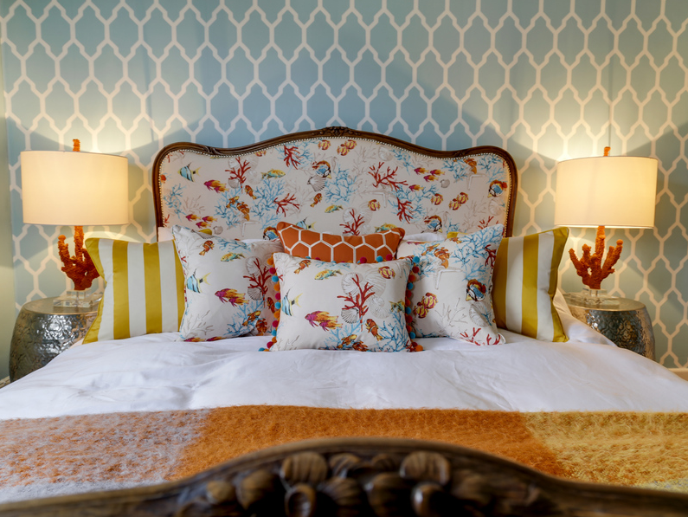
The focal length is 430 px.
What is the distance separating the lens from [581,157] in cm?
245

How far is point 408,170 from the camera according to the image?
7.49 ft

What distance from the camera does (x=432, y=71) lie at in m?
2.35

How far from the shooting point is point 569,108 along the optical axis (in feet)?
7.95

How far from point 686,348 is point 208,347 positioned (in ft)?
8.99

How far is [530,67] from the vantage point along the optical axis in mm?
2390

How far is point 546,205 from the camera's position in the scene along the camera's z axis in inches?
97.2

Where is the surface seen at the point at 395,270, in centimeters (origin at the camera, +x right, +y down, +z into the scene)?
(18, 4, 154)

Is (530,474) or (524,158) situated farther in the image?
(524,158)

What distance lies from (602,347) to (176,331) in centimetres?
155

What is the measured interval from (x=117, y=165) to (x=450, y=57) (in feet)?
5.94

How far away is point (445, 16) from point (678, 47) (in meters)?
1.36

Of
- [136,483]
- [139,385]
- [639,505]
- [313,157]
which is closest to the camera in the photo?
[639,505]

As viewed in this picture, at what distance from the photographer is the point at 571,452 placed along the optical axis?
74 cm

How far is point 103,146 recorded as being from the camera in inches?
90.2

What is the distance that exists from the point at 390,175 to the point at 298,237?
0.77 meters

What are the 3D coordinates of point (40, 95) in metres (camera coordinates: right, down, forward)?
(-1.58, -0.85, 2.26)

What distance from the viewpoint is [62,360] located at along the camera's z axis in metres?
1.39

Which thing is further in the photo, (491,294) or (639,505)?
(491,294)

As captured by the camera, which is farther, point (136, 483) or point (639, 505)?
point (136, 483)

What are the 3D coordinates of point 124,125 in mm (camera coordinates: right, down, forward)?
(-1163, -705, 2292)

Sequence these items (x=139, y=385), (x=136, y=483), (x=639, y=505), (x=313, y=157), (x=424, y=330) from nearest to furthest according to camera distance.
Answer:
(x=639, y=505) < (x=136, y=483) < (x=139, y=385) < (x=424, y=330) < (x=313, y=157)

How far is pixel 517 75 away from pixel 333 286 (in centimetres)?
174
